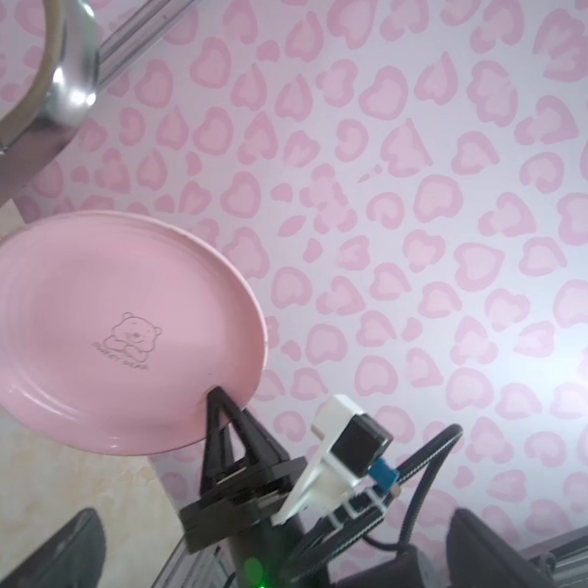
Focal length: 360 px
<question>Give me the side offset to the pink plate @ 110,315, measured from the fingertips. (in m)</question>
<answer>left 0.117</answer>
<question>How far does the hand have to reach forward to get level with the pink plate @ 110,315? (in m)</question>
<answer>0.172</answer>
